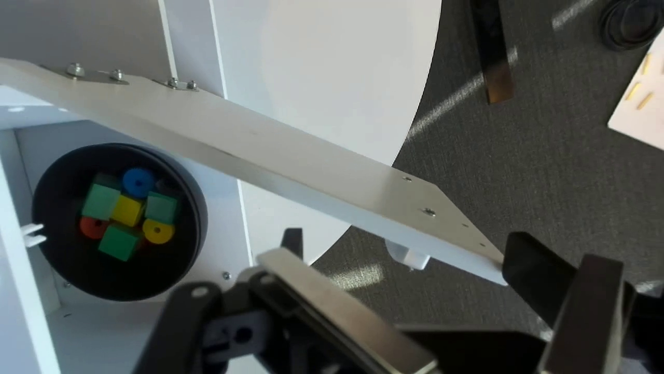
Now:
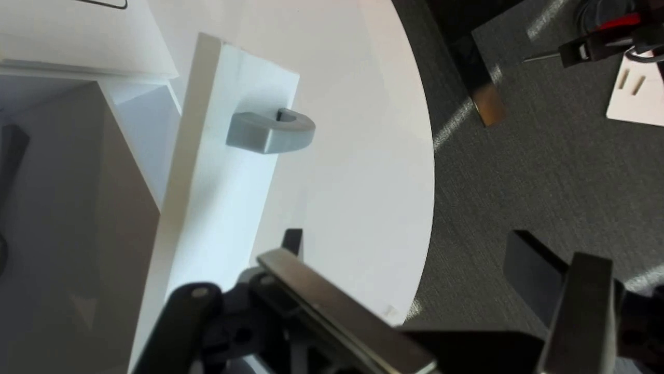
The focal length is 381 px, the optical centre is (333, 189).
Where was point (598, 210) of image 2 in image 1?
[577, 217]
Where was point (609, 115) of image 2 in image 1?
[610, 125]
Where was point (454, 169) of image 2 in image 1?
[448, 143]
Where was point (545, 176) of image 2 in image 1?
[535, 172]
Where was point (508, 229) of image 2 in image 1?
[486, 216]
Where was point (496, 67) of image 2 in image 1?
[514, 49]
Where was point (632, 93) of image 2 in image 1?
[636, 108]
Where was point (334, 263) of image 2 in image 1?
[310, 119]
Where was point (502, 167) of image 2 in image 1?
[496, 152]
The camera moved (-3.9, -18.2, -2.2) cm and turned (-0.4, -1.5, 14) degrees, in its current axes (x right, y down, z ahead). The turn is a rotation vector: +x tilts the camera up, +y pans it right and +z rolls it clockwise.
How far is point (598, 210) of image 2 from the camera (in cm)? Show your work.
Match in image 1: (577, 217)
Lens distortion: small
With the camera's turn undone = (577, 217) rotated by (0.4, 1.5, -14) degrees = (590, 153)
Parallax in y = 153 − 210 = -57 px
Pixels from centre = 153 − 189 = -36 px
Depth = (focal length × move down − pixels from centre × move ahead) ÷ parallax = (381 × (-18.2) − (-36) × (-2.2)) ÷ (-57) = (-6934.2 − 79.2) ÷ (-57) = -7013.4 ÷ (-57) = 123.0 cm
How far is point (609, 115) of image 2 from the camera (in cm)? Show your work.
Match in image 1: (610, 125)
Lens distortion: small
With the camera's turn undone = (610, 125) rotated by (0.4, 1.5, -14) degrees = (601, 53)
Parallax in y = 53 − 115 = -62 px
Pixels from centre = 53 − 189 = -136 px
Depth = (focal length × move down − pixels from centre × move ahead) ÷ parallax = (381 × (-18.2) − (-136) × (-2.2)) ÷ (-62) = (-6934.2 − 299.2) ÷ (-62) = -7233.4 ÷ (-62) = 116.7 cm
